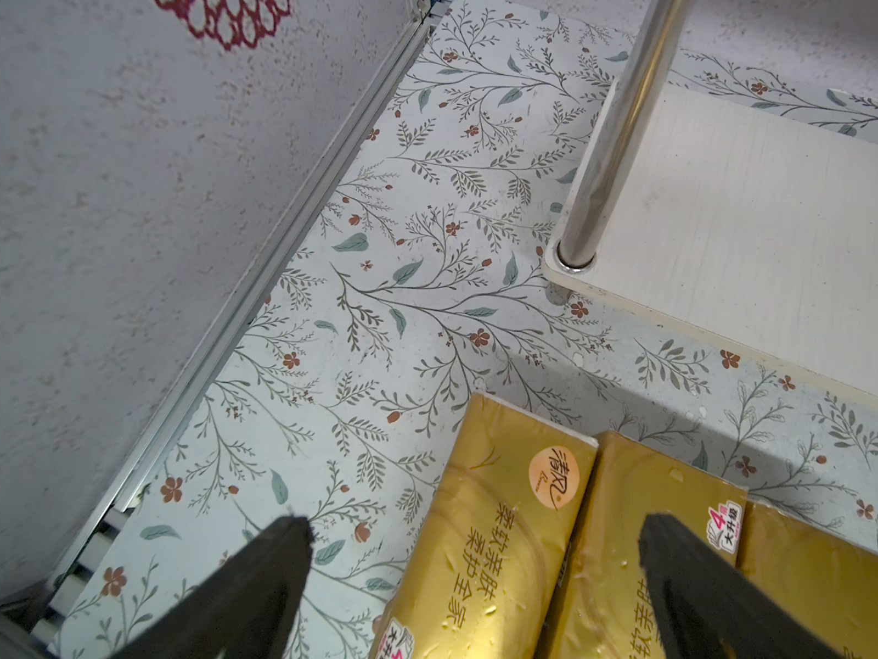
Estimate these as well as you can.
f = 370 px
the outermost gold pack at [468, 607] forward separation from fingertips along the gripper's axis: 4.5cm.
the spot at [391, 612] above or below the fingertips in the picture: Below.
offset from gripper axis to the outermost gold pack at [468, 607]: Left: 0.8cm / down: 11.7cm.
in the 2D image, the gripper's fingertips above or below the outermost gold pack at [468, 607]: Above.
